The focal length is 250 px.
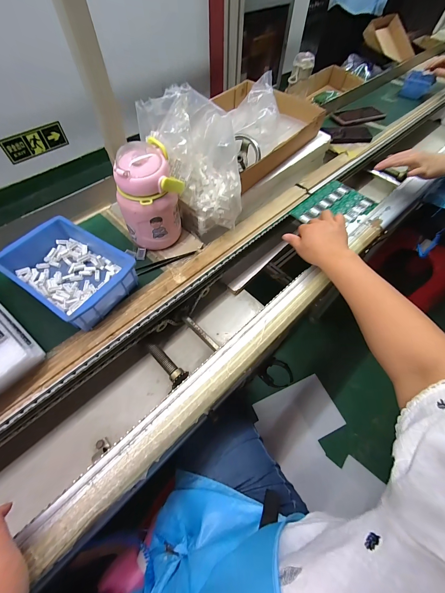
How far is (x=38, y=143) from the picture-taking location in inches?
62.21

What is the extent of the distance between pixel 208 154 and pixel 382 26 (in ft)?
5.373

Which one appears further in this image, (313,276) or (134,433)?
(313,276)

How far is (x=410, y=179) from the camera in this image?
64.6cm

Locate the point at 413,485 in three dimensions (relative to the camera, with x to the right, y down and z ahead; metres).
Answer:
(0.145, 0.144, 0.188)

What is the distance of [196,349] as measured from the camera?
0.496 metres

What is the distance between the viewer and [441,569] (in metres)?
0.149

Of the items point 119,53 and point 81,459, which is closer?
point 81,459

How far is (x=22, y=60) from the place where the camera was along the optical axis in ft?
4.471

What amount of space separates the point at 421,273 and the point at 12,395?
54.59 inches

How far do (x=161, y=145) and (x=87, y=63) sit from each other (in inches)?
9.45

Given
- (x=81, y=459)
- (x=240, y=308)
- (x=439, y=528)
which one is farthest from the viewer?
(x=240, y=308)

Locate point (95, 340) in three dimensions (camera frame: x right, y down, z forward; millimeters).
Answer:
(-198, 68, 385)

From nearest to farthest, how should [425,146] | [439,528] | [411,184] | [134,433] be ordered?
1. [439,528]
2. [134,433]
3. [411,184]
4. [425,146]

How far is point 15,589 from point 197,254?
45.6cm

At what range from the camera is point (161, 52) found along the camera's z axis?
3.768 feet

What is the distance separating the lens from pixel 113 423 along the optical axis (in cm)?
43.0

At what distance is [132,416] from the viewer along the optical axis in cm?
43.8

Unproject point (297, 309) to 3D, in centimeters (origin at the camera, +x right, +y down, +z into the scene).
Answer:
(12.6, 2.2, 41.8)

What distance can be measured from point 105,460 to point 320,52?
2939mm

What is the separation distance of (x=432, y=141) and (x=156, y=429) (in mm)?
1524

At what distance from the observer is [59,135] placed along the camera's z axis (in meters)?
1.625

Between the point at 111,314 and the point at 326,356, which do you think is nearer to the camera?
the point at 111,314
